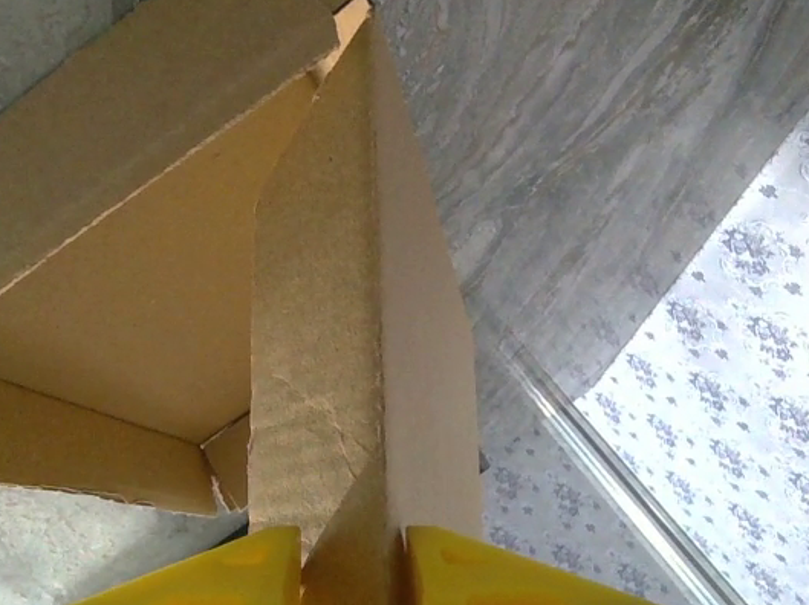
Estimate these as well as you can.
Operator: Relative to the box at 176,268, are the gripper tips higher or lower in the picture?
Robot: lower
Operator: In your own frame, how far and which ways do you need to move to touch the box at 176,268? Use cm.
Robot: 5.5 cm to the left, 0.6 cm up and 11.4 cm forward
